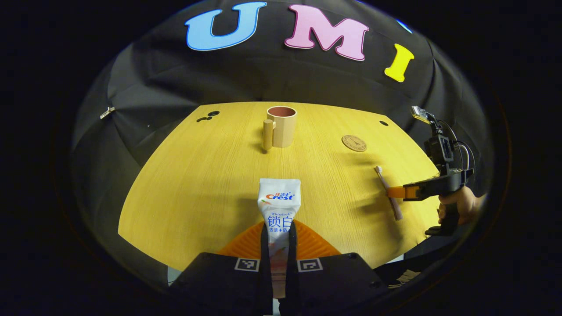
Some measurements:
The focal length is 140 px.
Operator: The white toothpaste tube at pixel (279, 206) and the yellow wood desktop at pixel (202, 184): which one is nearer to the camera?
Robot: white toothpaste tube
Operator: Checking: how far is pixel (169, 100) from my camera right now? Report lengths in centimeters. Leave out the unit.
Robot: 46.5
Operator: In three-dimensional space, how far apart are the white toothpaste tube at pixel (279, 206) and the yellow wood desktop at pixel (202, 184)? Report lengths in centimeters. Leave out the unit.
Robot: 22.6
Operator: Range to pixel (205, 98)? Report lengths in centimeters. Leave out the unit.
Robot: 54.8
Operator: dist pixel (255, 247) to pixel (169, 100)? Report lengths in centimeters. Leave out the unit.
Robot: 77.0
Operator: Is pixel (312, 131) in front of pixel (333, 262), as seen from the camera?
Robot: No.
